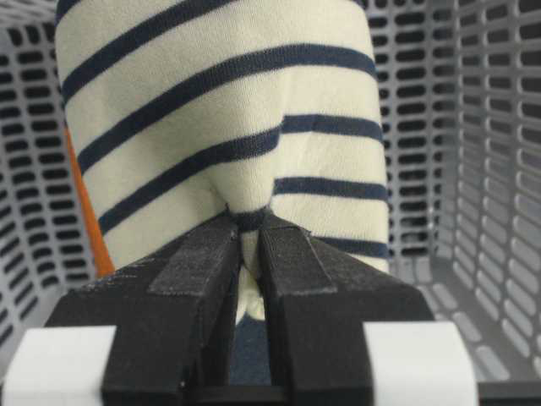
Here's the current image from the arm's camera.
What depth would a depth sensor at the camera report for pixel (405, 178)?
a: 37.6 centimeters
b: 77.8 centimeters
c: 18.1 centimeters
a: 37.6 centimeters

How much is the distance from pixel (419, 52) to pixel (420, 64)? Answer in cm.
0.9 centimeters

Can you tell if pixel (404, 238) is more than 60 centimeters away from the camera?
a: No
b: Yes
a: No

